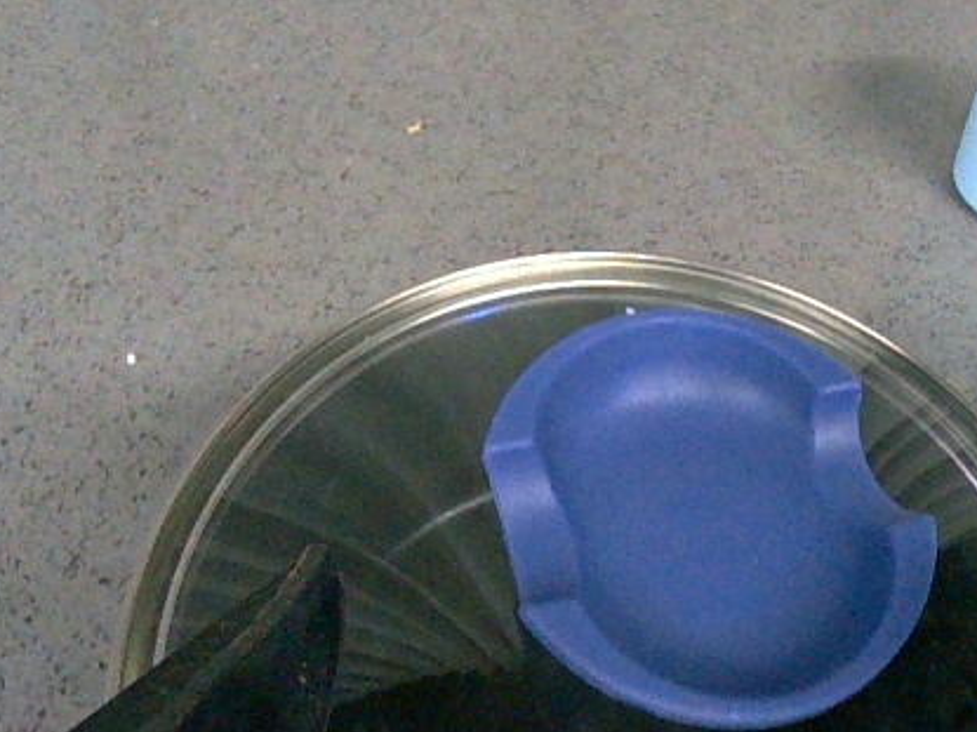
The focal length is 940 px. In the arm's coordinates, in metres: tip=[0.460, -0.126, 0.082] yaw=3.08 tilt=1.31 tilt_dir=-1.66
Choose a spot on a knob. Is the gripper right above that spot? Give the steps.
Knob: pixel (698, 514)
Where the gripper would land: (681, 650)
Gap right in the picture ≈ 0.003 m
Gap up in the picture ≈ 0.020 m
Picture right, in the arm's axes = (cos(yaw), sin(yaw)) = (cos(3.08), sin(3.08)) = (-0.998, 0.062)
Picture up, in the arm's axes = (-sin(yaw), cos(yaw)) = (-0.062, -0.998)
Move = gap right * picture right + gap up * picture up = 0.003 * (-0.998, 0.062) + 0.020 * (-0.062, -0.998) = (-0.004, -0.020) m
Goal = tip + move = (0.460, -0.126) + (-0.004, -0.020) = (0.456, -0.146) m
Length of the move = sqrt((-0.004)^2 + (-0.020)^2) = 0.02040 m
Lined up (within 0.02 m)? 0.02040 >= 0.02, so no
